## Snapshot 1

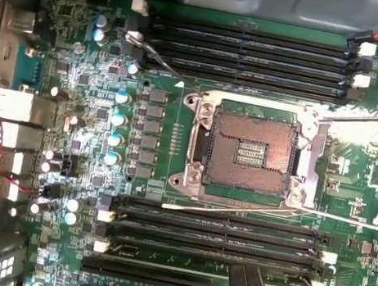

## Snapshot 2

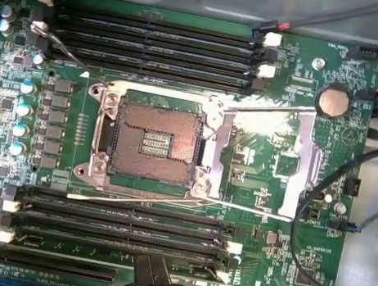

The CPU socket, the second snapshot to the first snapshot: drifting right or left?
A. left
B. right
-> B.
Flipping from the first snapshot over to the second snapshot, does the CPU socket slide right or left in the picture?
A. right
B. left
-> B.
